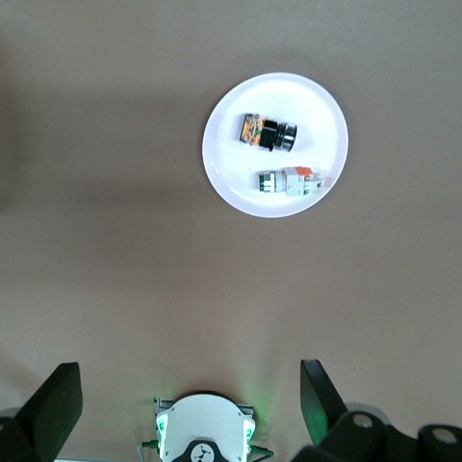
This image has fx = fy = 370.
1. Which way should I jog the tool to line it up with the white plate seen at (291, 98), left or right? Answer in JSON.
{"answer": "right"}
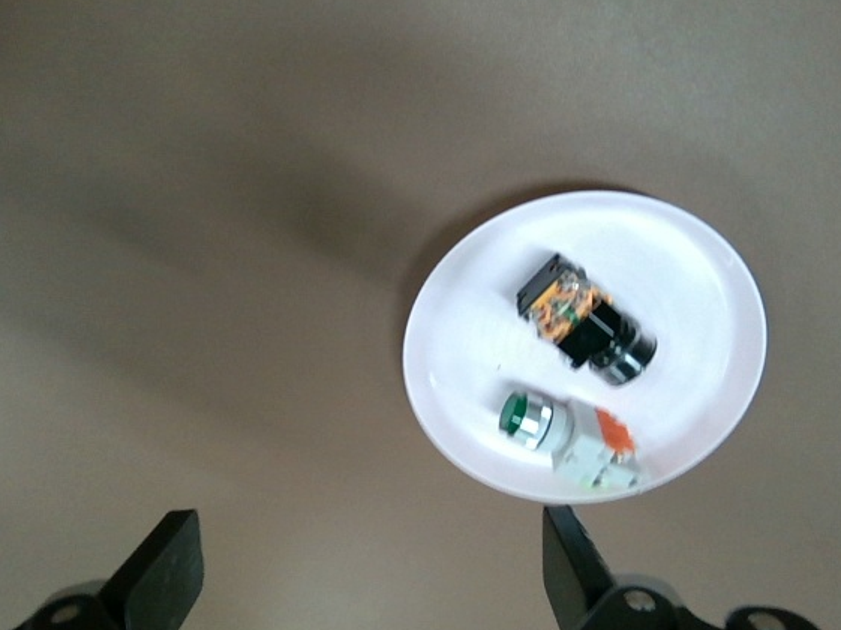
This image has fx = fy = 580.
2. Which way should I jog the tool to line it up with the white plate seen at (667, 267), left or right? Answer in JSON.
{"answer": "right"}
